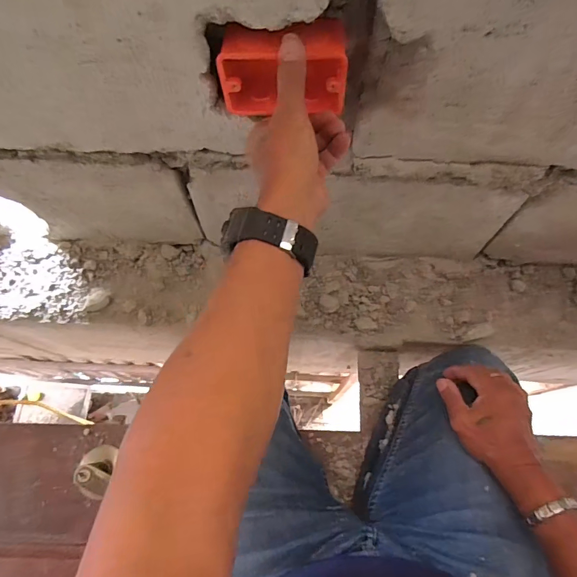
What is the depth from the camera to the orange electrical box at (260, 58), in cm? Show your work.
Edges: (216, 67), (348, 67)
Physical size across the view ~ 11.3 cm
Size in pixels = 348 - 216 = 132 px
Focal length ~ 400 px
Depth = focal length * physical size / size in pixels = 400 * 11.3 / 132 = 34.2 cm
